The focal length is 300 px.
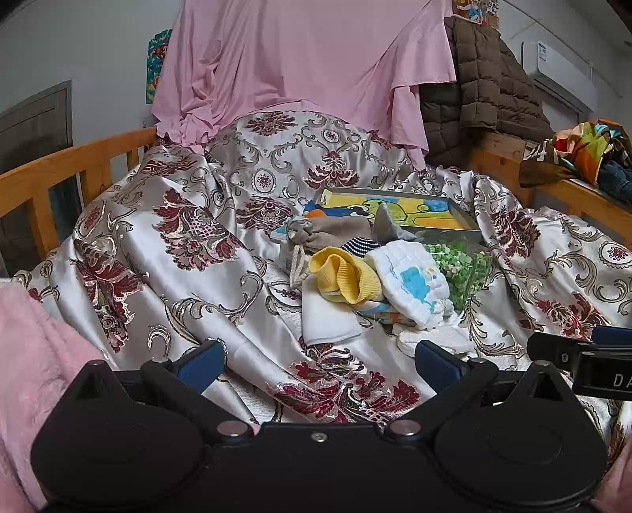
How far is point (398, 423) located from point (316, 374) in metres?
0.181

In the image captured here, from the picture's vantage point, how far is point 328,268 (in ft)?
0.969

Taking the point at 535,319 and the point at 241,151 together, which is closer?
the point at 535,319

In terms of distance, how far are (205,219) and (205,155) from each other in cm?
49.0

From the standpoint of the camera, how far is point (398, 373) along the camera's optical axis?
25.4 centimetres

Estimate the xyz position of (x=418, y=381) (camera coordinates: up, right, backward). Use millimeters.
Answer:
(-100, 90, -249)

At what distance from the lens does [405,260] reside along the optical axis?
0.350 metres

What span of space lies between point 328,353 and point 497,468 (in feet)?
0.761

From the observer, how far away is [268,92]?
1.040 m

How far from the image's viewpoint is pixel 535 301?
1.264ft

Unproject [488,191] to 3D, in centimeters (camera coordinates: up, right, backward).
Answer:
(21.6, 44.3, -67.1)

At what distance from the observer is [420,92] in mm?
890

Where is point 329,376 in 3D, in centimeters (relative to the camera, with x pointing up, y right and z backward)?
(-8.6, 0.7, -23.5)

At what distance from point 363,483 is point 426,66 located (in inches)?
45.44

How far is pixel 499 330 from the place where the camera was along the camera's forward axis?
12.64 inches

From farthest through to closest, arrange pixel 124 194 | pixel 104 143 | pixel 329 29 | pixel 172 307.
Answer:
pixel 329 29 → pixel 104 143 → pixel 124 194 → pixel 172 307

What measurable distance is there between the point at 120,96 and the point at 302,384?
4.884 feet

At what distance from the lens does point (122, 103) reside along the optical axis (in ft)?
3.199

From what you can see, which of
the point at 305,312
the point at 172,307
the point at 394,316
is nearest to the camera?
the point at 172,307

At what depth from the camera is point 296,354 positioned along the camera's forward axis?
256 mm

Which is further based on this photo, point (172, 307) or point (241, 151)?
point (241, 151)

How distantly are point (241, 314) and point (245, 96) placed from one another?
1101 mm

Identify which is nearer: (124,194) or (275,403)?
(275,403)
